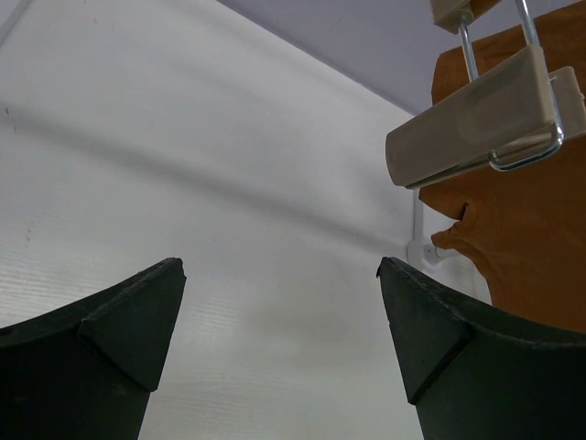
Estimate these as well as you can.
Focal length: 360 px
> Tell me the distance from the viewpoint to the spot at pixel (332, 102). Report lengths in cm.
59.6 centimetres, roughly.
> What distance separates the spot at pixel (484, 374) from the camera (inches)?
Somewhere near 2.7 inches.
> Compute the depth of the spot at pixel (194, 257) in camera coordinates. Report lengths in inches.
About 16.2 inches from the camera.
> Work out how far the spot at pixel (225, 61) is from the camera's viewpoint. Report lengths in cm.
I'd say 50.7 centimetres.
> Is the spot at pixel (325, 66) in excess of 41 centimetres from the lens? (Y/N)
Y
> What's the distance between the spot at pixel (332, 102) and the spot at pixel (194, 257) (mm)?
I get 352 millimetres.
